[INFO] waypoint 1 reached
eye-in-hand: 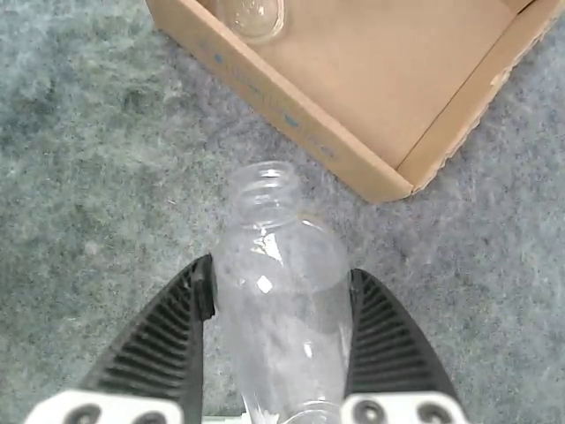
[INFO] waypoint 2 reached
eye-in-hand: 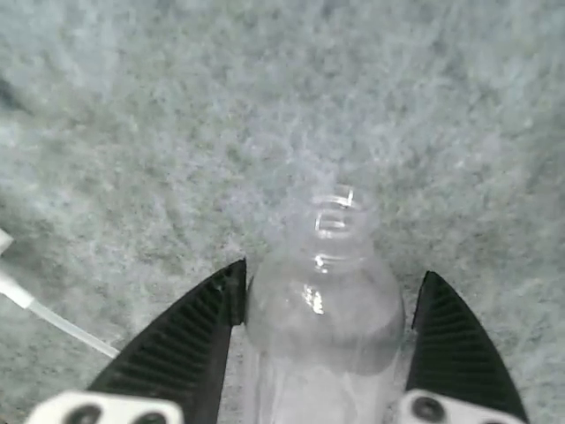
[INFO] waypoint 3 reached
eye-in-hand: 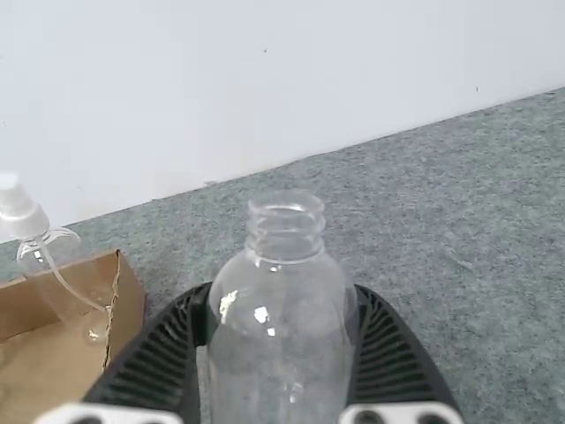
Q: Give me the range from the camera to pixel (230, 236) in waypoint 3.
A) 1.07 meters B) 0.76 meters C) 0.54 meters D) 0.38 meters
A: D
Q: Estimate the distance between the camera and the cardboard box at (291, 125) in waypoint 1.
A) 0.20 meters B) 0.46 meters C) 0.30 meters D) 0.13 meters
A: A
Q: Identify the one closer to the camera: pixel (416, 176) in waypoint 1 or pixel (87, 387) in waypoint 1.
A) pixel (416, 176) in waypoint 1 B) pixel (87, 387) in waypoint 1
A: B
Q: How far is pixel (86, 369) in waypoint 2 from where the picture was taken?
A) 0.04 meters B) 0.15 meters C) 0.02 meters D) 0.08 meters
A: B
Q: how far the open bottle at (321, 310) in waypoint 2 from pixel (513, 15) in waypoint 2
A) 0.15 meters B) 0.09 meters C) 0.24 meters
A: B
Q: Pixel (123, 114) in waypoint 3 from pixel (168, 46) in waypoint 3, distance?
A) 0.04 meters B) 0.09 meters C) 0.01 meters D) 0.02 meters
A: B
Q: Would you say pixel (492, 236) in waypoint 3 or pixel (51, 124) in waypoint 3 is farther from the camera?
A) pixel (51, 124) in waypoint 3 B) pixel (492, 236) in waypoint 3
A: A
